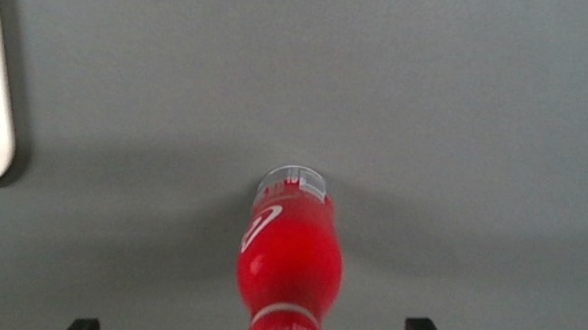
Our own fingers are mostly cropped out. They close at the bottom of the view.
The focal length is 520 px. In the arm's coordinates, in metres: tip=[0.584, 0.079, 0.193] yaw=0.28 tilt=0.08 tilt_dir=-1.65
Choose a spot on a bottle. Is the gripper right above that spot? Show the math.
Bottle: at (290, 263)
Going straight down, the gripper lands at: (266, 219)
Offset right in the picture ≈ 0.012 m
Offset up in the picture ≈ -0.010 m
Picture right, in the arm's axes = (cos(yaw), sin(yaw)) = (cos(0.28), sin(0.28)) = (0.961, 0.276)
Picture up, in the arm's axes = (-sin(yaw), cos(yaw)) = (-0.276, 0.961)
Move = offset right × picture right + offset up × picture up = 0.012 × (0.961, 0.276) + (-0.010) × (-0.276, 0.961) = (0.014, -0.006) m
New position = tip + move = (0.584, 0.079) + (0.014, -0.006) = (0.598, 0.073) m
Length of the move = √(0.014² + (-0.006)²) = 0.015 m
Lined up (within 0.02 m)? 0.015 < 0.02, so yes
